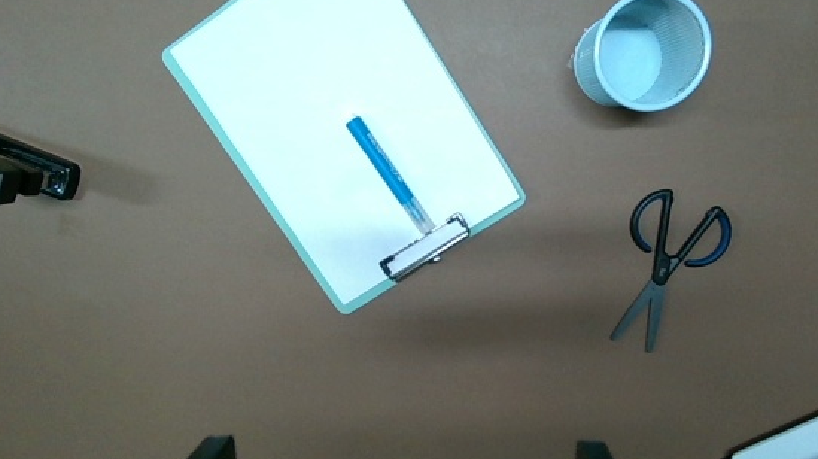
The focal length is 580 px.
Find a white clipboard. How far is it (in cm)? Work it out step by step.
Pixel: (318, 48)
Edges: (247, 180), (439, 57)
Size in pixels = √((439 - 247)² + (180 - 57)²) = 228 px
Real size ≈ 22.2 cm
Depth = focal length × real size / size in pixels = 580 × 22.2 / 228 = 56.5 cm
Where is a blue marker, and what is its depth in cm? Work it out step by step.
Pixel: (364, 137)
Edges: (352, 119), (429, 231)
Size in pixels = √((429 - 352)² + (231 - 119)²) = 136 px
Real size ≈ 12.9 cm
Depth = focal length × real size / size in pixels = 580 × 12.9 / 136 = 55.0 cm
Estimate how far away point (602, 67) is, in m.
0.527
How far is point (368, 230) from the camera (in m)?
0.573
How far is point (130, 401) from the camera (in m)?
0.622
